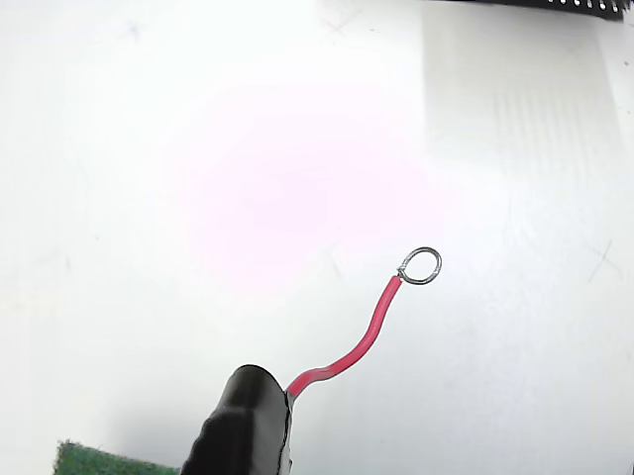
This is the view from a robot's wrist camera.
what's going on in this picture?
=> a black gripper or tool is over a white surface, with a red wire ending in a metal loop sticking out from it and a bit of green material at the bottom edge.
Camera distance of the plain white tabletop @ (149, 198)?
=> 272 mm.
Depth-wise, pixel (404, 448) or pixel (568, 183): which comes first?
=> Pixel (404, 448).
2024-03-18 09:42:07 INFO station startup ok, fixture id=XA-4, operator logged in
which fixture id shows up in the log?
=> XA-4
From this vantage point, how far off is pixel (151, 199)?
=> 272 mm.
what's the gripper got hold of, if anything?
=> looks like a red wire with a bare metal loop
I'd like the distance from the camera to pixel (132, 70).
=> 307 mm.
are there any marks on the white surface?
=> yes, it has a few faint crossed scratches or lines on it.
